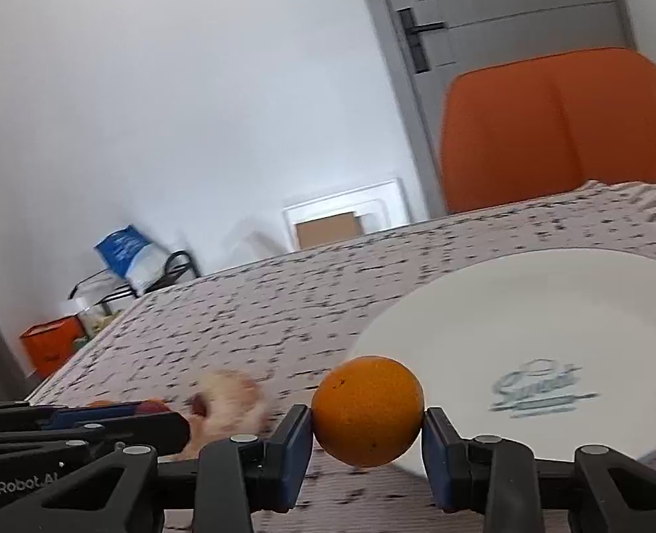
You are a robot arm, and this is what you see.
How far does the point at (434, 5) lie from the point of view of this shot?
1.52 m
Check whether the distance from the camera to the point at (211, 463) is below 0.2 m. Return a boolean.
True
Determine whether the point at (197, 74) is located at a distance greater than 1 m from the camera. Return a boolean.
True
Estimate depth: the point at (375, 81).
1.68 m
What distance is the point at (26, 18) from the camera at?
1.83 m
Let me know the depth of the point at (23, 316).
2.53 m
Determine the distance from the point at (211, 463) to the point at (95, 454).
0.09 m
What distance is the point at (95, 454) from the camera at?
0.15 m
